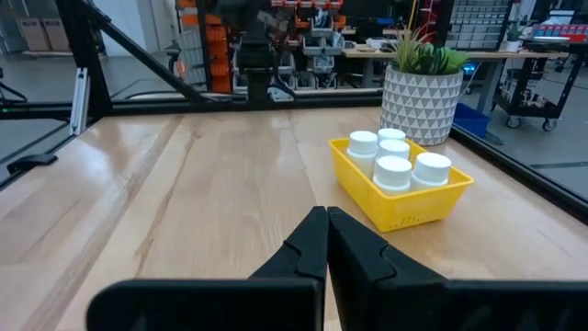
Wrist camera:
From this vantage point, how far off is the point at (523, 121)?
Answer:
approximately 2.947 metres
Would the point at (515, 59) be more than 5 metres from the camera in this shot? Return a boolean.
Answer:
false
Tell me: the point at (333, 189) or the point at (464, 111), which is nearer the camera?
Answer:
the point at (333, 189)
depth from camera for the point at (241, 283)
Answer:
approximately 0.035 metres
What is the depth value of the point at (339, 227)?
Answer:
approximately 0.085 metres
